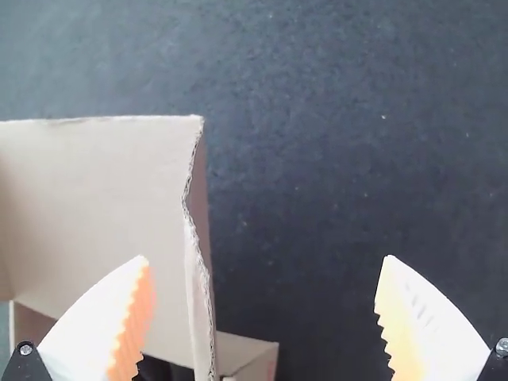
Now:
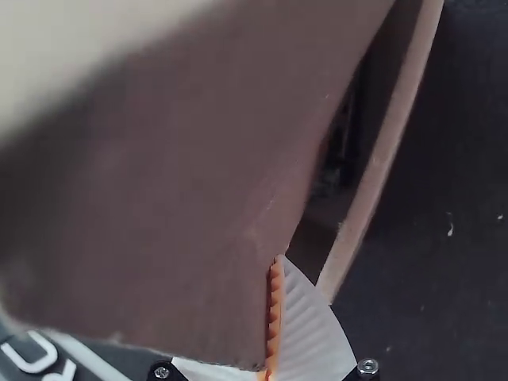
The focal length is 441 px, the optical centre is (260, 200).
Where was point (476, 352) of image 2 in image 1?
out of view
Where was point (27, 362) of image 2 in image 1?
out of view
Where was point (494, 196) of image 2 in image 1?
out of view
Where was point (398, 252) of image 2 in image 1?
out of view
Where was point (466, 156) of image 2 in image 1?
out of view
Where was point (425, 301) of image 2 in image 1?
out of view
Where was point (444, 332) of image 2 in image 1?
out of view
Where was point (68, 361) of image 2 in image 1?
out of view
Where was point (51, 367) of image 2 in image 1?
out of view
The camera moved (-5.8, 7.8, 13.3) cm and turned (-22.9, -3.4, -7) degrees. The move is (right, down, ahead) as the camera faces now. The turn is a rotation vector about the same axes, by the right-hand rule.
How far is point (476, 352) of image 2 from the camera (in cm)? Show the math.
Same point in image 1: out of view, so can't triangulate
Estimated depth ≈ 19.4 cm
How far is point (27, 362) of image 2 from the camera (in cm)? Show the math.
Same point in image 1: out of view, so can't triangulate
Estimated depth ≈ 35.8 cm
